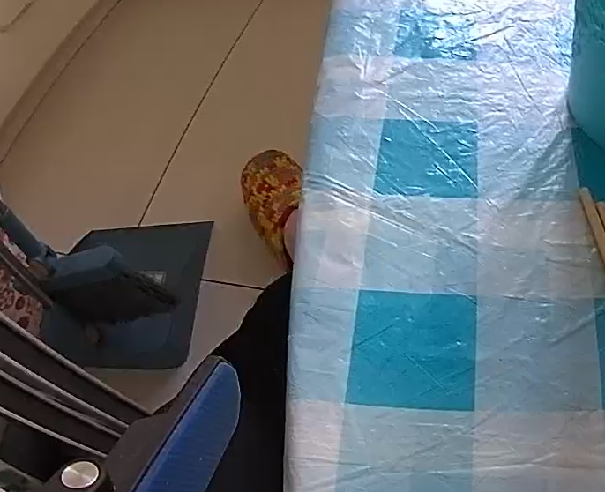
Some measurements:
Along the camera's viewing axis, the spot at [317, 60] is 101cm out.
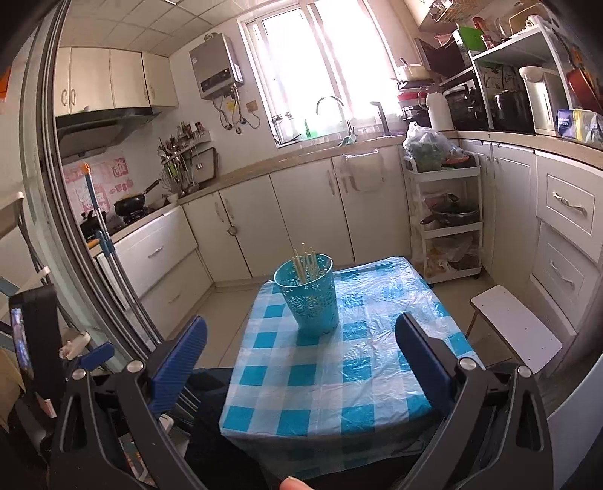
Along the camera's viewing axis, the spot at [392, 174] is 112cm out.
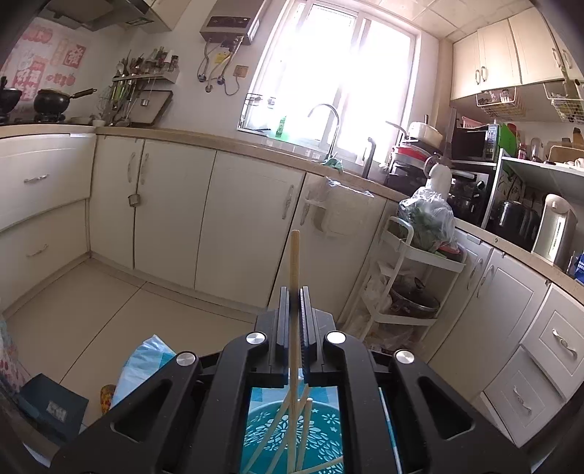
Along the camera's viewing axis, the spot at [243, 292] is 101cm out.
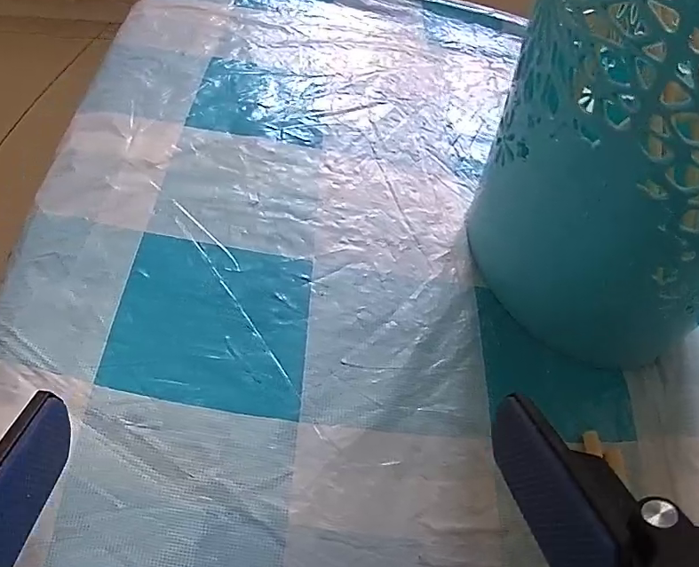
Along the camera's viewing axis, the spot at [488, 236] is 18cm out.
